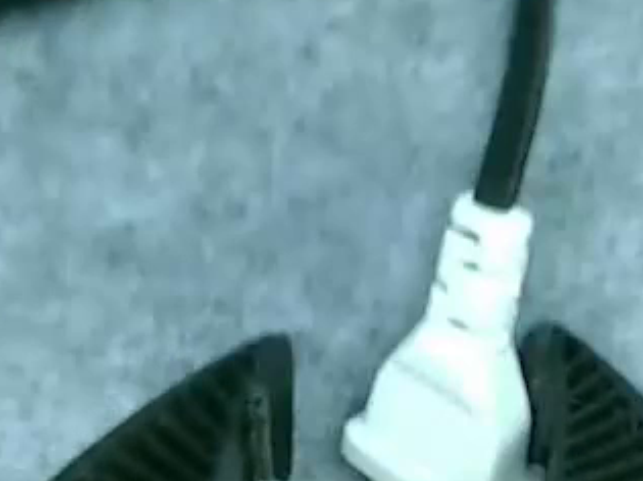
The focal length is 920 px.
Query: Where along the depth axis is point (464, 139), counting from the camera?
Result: about 14.3 centimeters
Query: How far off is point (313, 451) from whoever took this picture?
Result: about 16.7 centimeters
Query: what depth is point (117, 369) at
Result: about 16.6 centimeters
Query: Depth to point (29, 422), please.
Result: about 17.2 centimeters
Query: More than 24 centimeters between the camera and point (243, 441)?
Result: no
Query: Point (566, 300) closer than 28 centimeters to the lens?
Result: yes
